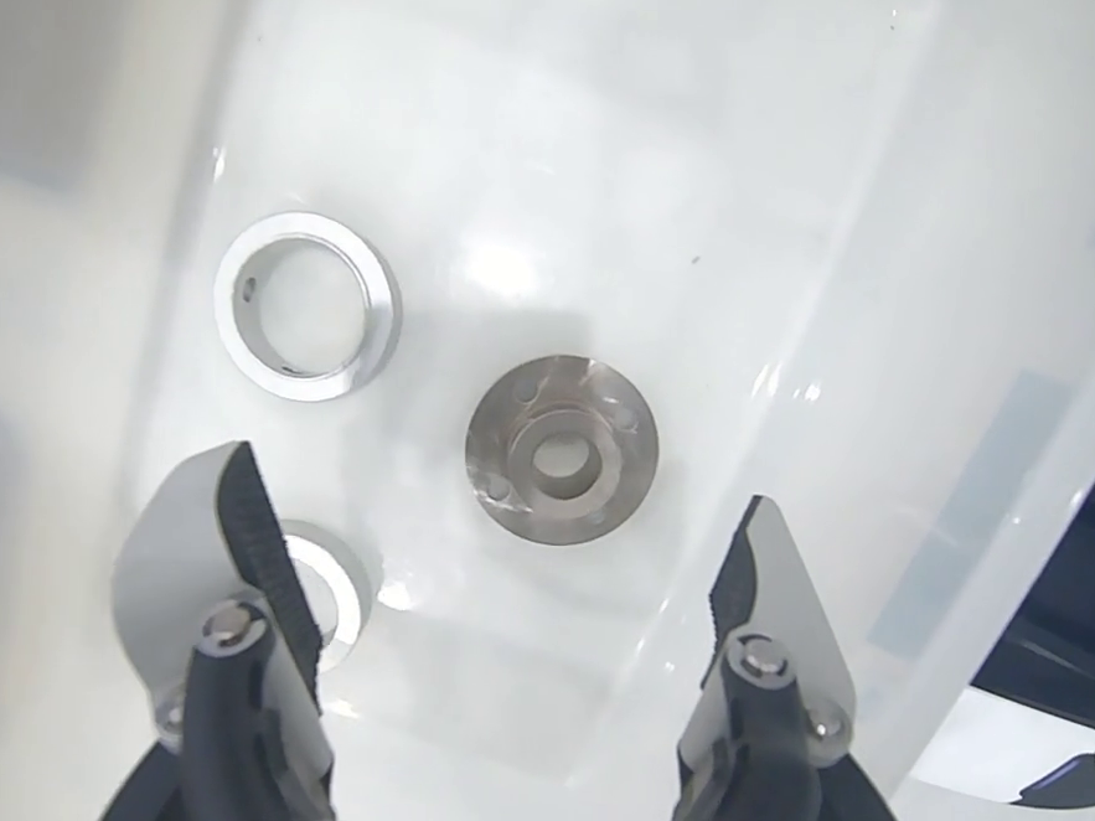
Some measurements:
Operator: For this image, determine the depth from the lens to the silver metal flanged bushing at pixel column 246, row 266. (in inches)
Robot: 6.4in.
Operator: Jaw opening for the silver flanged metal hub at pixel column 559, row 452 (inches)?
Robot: 2.2in.
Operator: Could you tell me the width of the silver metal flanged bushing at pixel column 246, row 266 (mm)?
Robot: 52mm.
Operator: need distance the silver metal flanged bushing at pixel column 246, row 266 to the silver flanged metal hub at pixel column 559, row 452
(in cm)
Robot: 10.2cm.
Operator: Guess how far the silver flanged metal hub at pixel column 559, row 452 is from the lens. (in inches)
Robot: 6.4in.
